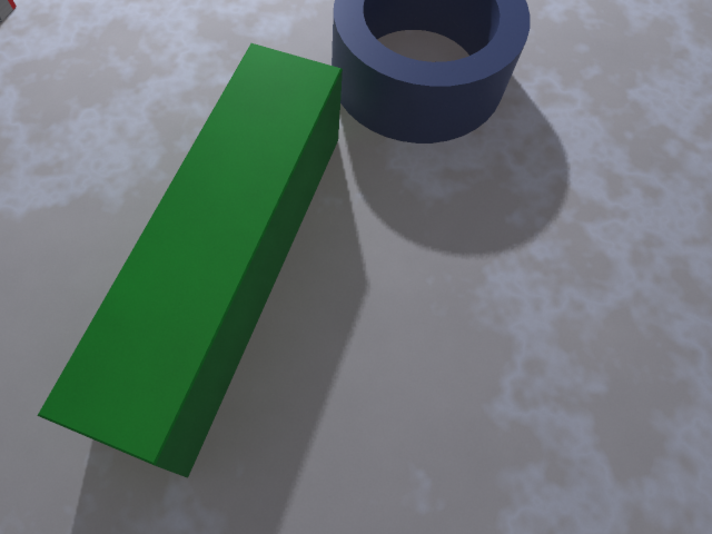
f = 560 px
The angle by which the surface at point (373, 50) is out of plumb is 90°.
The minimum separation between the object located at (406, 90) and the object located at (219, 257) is 0.7 inches.
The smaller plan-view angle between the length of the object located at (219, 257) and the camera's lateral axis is 71°.
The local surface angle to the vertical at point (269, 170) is 90°.
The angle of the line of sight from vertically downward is 25°.
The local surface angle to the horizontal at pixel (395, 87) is 90°.
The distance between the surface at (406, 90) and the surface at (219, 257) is 5.5 inches.
